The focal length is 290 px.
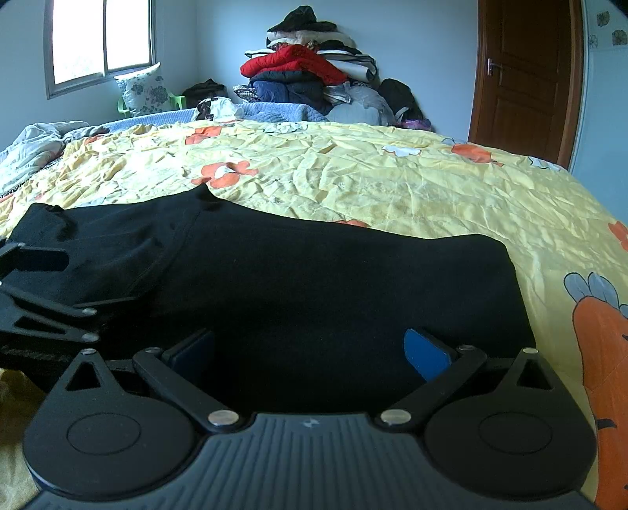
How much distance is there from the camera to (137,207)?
10.48 inches

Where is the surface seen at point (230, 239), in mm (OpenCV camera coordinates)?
(-59, -18, 209)

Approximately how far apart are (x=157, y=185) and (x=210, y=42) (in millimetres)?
2894

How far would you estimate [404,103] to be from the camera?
1.882 meters

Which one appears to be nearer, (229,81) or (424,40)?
(424,40)

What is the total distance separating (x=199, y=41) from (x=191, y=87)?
576mm

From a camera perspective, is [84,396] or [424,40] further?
[424,40]

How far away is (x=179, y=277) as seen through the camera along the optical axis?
0.174 m

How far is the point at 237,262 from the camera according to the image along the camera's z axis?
0.594 feet

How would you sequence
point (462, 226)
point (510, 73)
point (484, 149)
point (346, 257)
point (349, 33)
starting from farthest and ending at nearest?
point (349, 33) → point (510, 73) → point (484, 149) → point (462, 226) → point (346, 257)

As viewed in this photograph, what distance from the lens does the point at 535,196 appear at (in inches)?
12.10

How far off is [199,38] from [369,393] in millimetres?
3346

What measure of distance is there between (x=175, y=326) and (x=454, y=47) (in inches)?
99.06

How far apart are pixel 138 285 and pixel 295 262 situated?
104mm

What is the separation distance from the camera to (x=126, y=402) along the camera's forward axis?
54 mm

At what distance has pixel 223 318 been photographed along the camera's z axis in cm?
14.8

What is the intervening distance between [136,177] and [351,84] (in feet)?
6.190

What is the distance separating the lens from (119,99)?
171.6 centimetres

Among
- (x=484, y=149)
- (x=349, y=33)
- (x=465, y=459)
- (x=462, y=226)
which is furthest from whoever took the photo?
(x=349, y=33)

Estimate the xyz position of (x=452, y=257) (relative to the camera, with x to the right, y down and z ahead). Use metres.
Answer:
(0.085, -0.004, 0.164)

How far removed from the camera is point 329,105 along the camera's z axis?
175.2 centimetres

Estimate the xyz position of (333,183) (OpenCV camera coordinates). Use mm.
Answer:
(26, -94, 334)
